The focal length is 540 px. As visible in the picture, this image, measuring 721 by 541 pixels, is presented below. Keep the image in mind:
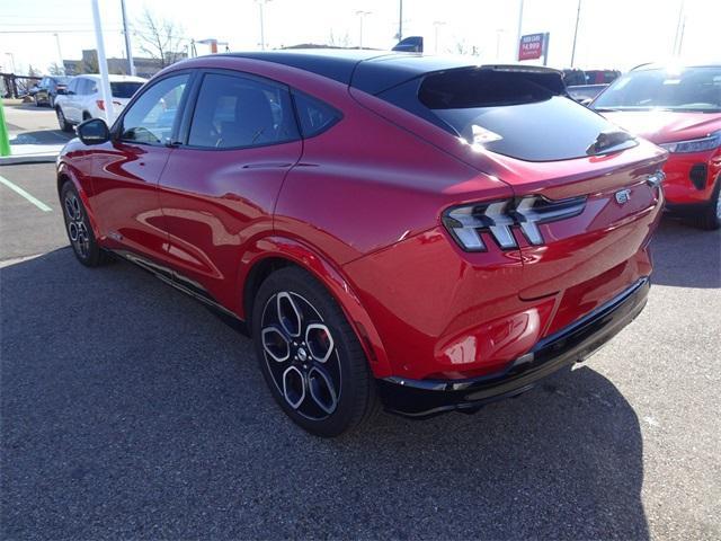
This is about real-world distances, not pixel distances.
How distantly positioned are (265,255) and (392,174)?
765 mm

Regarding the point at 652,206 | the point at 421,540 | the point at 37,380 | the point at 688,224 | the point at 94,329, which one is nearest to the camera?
the point at 421,540

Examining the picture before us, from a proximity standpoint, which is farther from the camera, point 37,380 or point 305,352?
point 37,380

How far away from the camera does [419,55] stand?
2.72 metres

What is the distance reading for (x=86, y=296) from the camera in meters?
4.17

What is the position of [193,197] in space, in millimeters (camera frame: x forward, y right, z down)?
(2900, -893, -388)

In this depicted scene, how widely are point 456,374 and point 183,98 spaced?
2.34 m

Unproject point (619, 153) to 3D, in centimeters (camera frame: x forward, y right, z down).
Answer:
(234, 111, -50)

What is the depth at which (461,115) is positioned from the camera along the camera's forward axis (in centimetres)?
219

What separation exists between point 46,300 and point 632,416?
3985mm

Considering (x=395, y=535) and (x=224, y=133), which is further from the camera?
(x=224, y=133)

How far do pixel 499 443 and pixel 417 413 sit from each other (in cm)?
63

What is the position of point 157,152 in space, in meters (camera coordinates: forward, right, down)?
(3.30, -1.24, -0.72)

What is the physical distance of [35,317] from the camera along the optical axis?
378cm

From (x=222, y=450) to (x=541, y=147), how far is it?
188cm

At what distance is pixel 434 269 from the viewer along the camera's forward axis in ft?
6.07

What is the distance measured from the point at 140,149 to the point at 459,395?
8.71 ft

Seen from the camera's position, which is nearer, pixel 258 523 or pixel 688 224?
pixel 258 523

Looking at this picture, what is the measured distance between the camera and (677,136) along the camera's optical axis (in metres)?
5.32

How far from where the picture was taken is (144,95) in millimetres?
3738

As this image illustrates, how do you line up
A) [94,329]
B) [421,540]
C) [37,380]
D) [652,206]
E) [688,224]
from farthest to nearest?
[688,224]
[94,329]
[37,380]
[652,206]
[421,540]

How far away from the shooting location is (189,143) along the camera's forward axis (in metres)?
3.07

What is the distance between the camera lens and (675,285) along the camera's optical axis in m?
4.29
